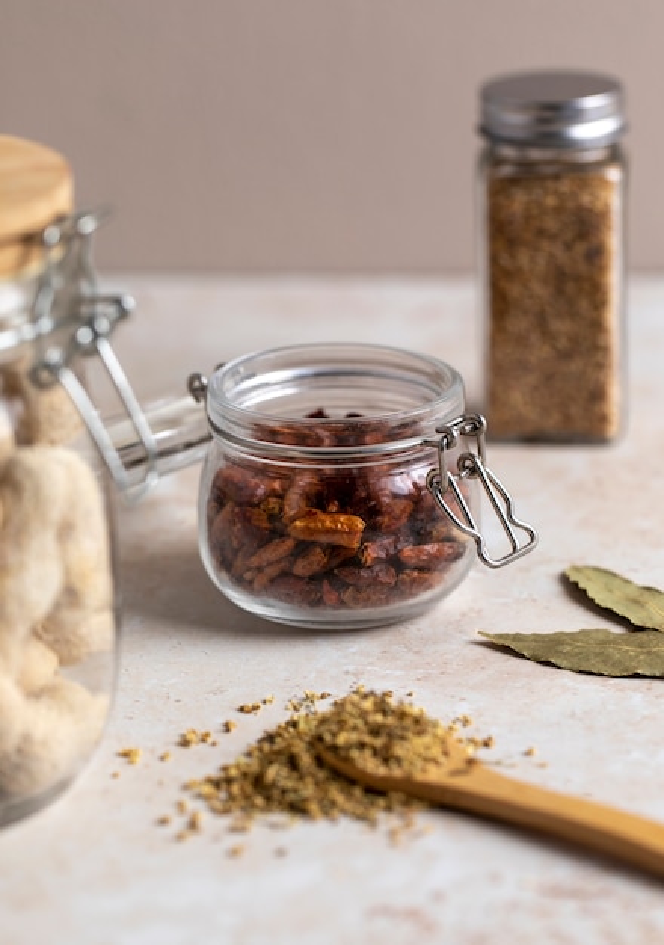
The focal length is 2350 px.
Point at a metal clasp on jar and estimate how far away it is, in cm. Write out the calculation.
Pixel: (83, 337)
Edges: (53, 225), (132, 497)
Span in the image = √((132 − 53)² + (497 − 225)²) = 283 px
True span ≈ 5.9 cm
Distance from the camera = focal length × true span / span in the image = 2350 × 5.9 / 283 = 49.0 cm
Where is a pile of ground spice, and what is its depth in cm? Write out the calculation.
Pixel: (310, 778)
Edges: (195, 796), (470, 720)
Span in the image = √((470 − 195)² + (796 − 720)²) = 285 px
True span ≈ 6.3 cm
Distance from the camera = focal length × true span / span in the image = 2350 × 6.3 / 285 = 51.9 cm
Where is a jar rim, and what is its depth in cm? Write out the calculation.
Pixel: (334, 379)
Edges: (207, 397), (464, 394)
Span in the image = √((464 − 207)² + (397 − 394)²) = 257 px
True span ≈ 6.7 cm
Distance from the camera = focal length × true span / span in the image = 2350 × 6.7 / 257 = 61.3 cm
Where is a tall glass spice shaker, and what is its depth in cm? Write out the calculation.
Pixel: (553, 255)
Edges: (550, 71), (556, 440)
Span in the image = √((556 − 550)² + (440 − 71)²) = 369 px
True span ≈ 10.8 cm
Distance from the camera = focal length × true span / span in the image = 2350 × 10.8 / 369 = 68.8 cm
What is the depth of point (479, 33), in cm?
85.5
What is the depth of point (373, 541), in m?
0.563
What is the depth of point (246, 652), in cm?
57.7
